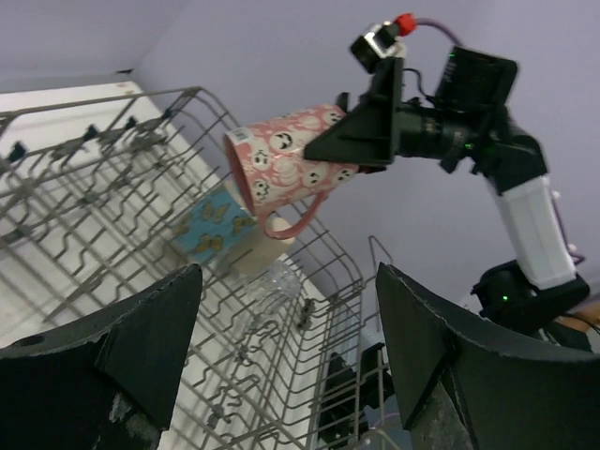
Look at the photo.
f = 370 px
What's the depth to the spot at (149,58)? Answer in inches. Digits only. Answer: 32.2
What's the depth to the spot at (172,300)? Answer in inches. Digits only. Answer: 4.6
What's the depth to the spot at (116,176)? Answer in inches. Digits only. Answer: 22.7
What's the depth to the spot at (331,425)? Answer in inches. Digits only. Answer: 23.9
